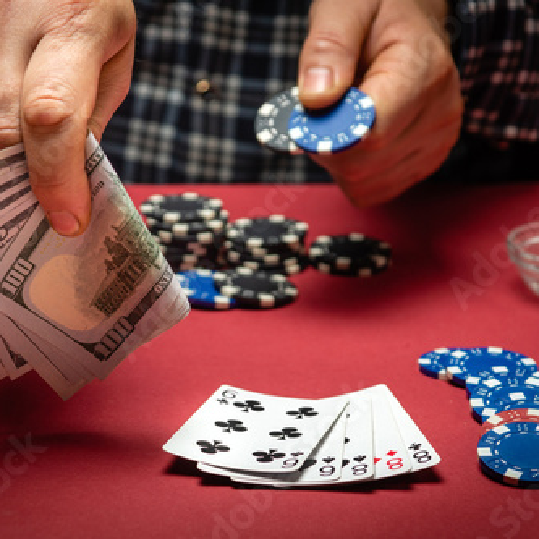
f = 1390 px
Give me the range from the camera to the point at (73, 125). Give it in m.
0.523 m

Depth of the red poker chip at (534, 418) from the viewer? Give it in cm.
56.0 cm

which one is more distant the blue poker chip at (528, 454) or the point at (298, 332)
the point at (298, 332)

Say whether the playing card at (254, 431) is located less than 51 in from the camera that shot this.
yes

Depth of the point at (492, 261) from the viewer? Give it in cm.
73.1 cm

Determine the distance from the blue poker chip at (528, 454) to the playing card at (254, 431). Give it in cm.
10.7 cm

